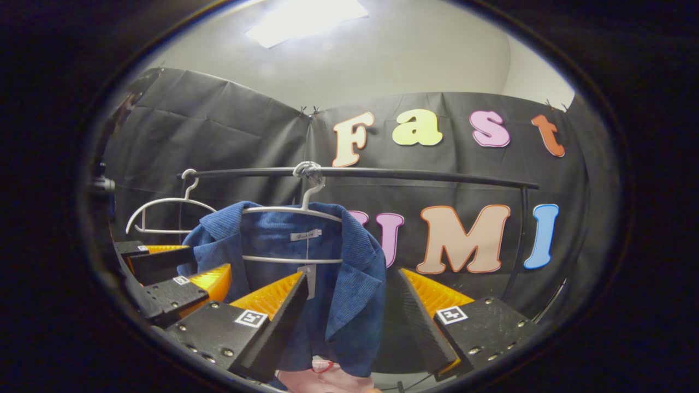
Do you think the spot at (313, 155) or the spot at (385, 275) is closer to the camera?
the spot at (385, 275)

how far is it the spot at (309, 262) to the spot at (313, 155)
Answer in cm. A rough figure will do. Say it as you would aloud.
ninety-two centimetres

I'd like the distance from the camera to the spot at (461, 256). Answer in cm. A rough figure will do. Say it as you would aloud.
fifty-two centimetres

Hey, which is nearer the camera, the spot at (309, 262) or the spot at (398, 242)?
the spot at (309, 262)

Could you estimate how much farther the spot at (259, 101) is from the camera than the spot at (456, 112)? Answer in cm. A rough figure will do. Say it as you would aloud.
fourteen centimetres

